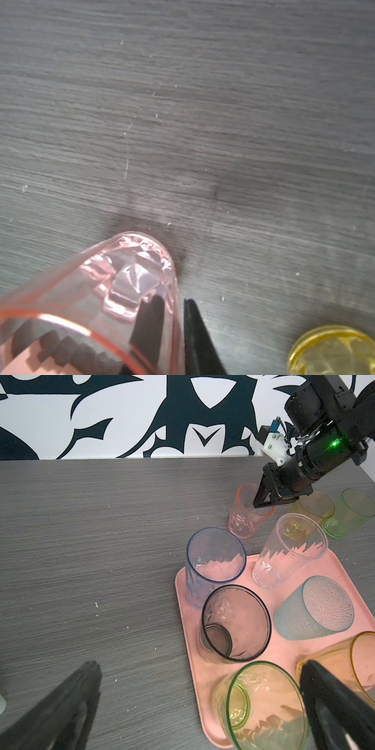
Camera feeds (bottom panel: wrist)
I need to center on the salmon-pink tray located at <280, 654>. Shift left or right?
Right
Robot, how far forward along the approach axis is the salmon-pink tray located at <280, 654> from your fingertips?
About 19.3 centimetres
